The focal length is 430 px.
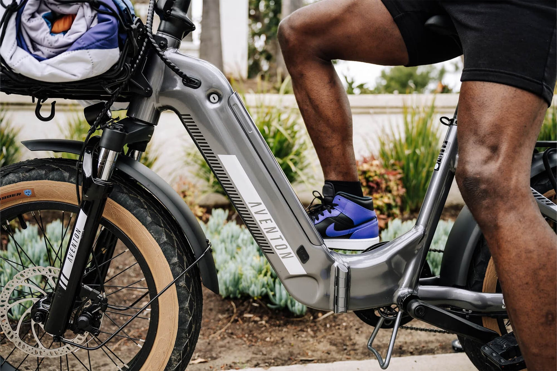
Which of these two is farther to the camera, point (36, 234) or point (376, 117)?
point (376, 117)

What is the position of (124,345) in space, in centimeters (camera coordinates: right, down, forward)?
(-78, 81, 216)

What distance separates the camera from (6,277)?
6.75 feet

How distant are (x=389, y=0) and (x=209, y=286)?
3.53 ft

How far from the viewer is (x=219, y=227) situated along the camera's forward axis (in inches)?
114

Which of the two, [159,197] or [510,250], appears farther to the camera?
[159,197]

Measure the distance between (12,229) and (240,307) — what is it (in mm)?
1863

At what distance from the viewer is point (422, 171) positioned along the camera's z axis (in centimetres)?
362

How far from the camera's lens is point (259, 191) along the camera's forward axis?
52.4 inches

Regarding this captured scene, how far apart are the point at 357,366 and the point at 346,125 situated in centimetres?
101

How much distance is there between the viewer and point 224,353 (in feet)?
6.80

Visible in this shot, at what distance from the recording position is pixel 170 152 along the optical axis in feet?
13.1

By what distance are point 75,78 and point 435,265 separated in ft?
7.15

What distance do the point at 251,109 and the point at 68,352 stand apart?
286cm

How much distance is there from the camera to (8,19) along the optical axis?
105 cm

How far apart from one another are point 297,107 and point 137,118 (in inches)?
101

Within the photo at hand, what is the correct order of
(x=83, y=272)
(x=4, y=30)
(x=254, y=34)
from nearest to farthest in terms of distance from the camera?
(x=4, y=30)
(x=83, y=272)
(x=254, y=34)

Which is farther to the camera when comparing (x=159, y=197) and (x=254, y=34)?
(x=254, y=34)

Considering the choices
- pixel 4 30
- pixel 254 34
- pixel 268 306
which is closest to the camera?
pixel 4 30

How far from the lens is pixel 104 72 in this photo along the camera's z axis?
3.72 feet

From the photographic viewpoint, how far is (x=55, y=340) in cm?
129

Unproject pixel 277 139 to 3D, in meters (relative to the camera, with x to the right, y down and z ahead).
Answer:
(-0.01, -0.39, 3.60)

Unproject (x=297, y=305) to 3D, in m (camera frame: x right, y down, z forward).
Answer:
(0.10, 0.62, 2.24)
